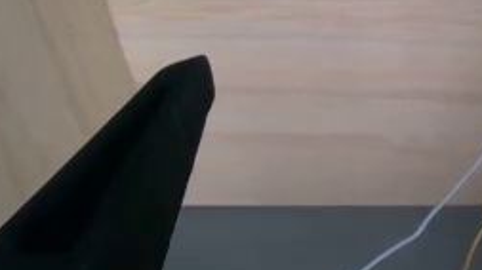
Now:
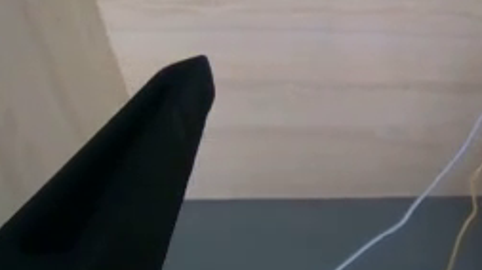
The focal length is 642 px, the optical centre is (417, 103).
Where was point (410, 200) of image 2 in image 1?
[427, 209]
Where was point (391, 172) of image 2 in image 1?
[404, 181]
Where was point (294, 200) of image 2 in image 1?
[305, 208]
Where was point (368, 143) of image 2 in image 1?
[382, 152]
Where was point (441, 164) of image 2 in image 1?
[454, 174]
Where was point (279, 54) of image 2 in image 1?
[293, 63]
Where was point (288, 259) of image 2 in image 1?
[299, 268]
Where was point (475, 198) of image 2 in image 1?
out of view
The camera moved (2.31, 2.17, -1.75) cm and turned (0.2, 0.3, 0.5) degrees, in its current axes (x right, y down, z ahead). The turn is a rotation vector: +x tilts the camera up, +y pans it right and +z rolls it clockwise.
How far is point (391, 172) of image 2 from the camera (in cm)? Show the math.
In image 1: (404, 181)
Lens distortion: small
Corrected for the turn = (404, 181) rotated by (-0.2, -0.3, -0.5) degrees = (401, 183)
Disparity in y = 183 − 172 = 11 px
Pixels from centre = 183 − 103 = 80 px
Depth = (focal length × move down − pixels from centre × move ahead) / disparity = (642 × 2.17 − 80 × (-1.75)) / 11 = (1393.14 − (-140)) / 11 = 1533.14 / 11 = 139.4 cm
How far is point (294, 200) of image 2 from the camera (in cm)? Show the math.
In image 1: (305, 208)
Lens distortion: small
Corrected for the turn = (305, 208) rotated by (-0.2, -0.3, -0.5) degrees = (302, 211)
Disparity in y = 211 − 200 = 11 px
Pixels from centre = 211 − 103 = 108 px
Depth = (focal length × move down − pixels from centre × move ahead) / disparity = (642 × 2.17 − 108 × (-1.75)) / 11 = (1393.14 − (-189)) / 11 = 1582.14 / 11 = 143.8 cm
